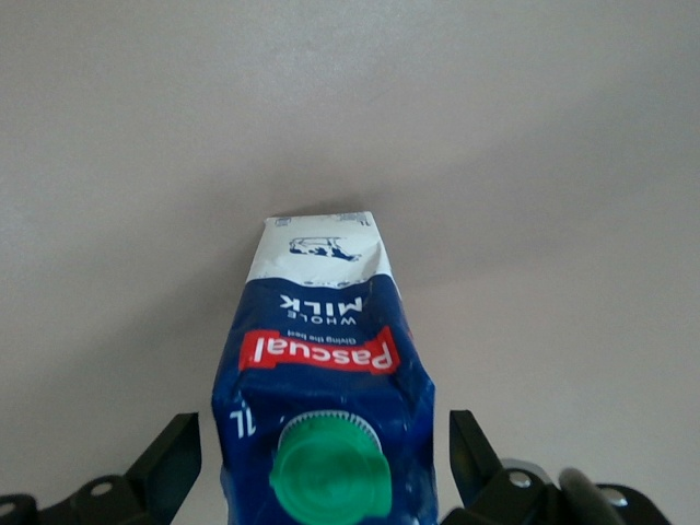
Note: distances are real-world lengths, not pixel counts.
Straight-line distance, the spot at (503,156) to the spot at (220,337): 250 mm.
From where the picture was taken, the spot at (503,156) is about 302 mm away.
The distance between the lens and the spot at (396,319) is 169 mm.
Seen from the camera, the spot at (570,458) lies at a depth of 407 mm.
